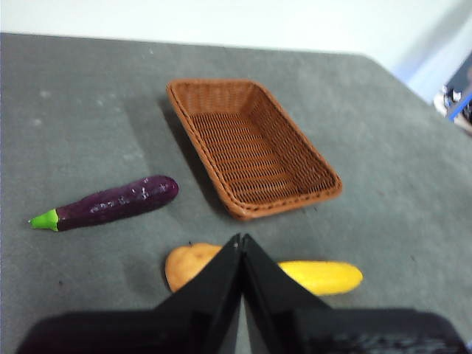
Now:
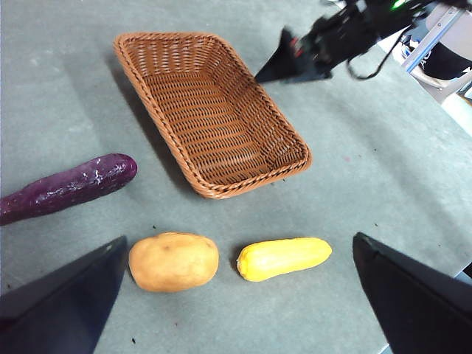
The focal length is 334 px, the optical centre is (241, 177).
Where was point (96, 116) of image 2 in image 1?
[147, 146]
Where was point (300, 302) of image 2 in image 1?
hidden
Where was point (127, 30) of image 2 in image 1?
[179, 78]
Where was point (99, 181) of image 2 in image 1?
[145, 197]
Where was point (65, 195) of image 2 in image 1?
[115, 207]
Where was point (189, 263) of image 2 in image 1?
hidden
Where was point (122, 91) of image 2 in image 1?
[171, 127]
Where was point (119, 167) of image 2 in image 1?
[162, 186]
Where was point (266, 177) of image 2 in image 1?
[296, 200]
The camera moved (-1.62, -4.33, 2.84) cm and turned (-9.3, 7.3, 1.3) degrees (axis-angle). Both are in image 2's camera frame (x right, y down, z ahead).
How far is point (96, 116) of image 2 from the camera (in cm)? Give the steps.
Match in image 1: (147, 146)
Lens distortion: small
Without the rotation = (147, 146) rotated by (9.3, -7.3, -1.3) degrees = (94, 90)
Disparity in y = 90 - 116 = -26 px
Pixels from centre = 90 - 177 = -87 px
Depth = (focal length * move down - pixels from centre * move ahead) / disparity = (334 * (-4.33) - (-87) * 2.84) / (-26) = (-1446.22 - (-247.08)) / (-26) = -1199.14 / (-26) = 46.1 cm
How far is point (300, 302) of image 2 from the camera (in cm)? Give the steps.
Match in image 1: hidden, so can't triangulate
Estimated depth ≈ 40.9 cm
